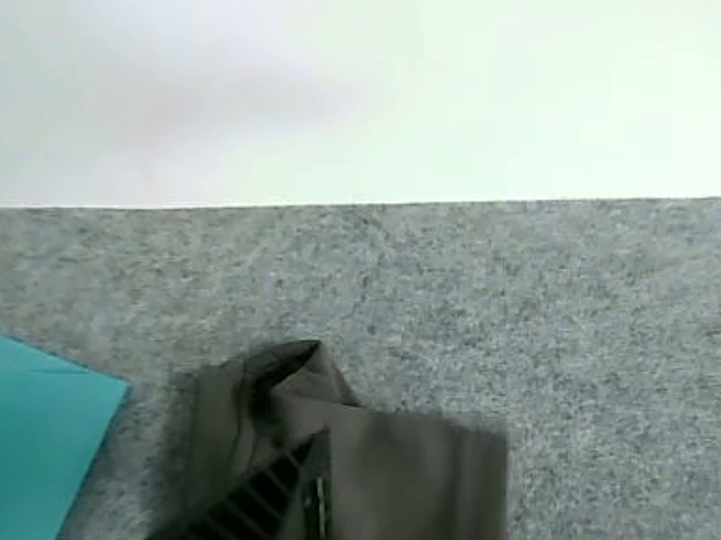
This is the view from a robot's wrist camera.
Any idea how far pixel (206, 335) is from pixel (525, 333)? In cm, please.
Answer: 13.1 centimeters
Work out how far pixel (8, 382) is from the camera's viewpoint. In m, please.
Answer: 0.331 meters
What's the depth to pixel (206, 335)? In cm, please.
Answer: 34.8 centimeters
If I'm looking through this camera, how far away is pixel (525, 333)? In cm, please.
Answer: 34.2 centimeters
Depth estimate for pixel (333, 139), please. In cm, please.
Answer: 37.2 centimeters
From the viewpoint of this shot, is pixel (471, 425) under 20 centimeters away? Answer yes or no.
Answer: no
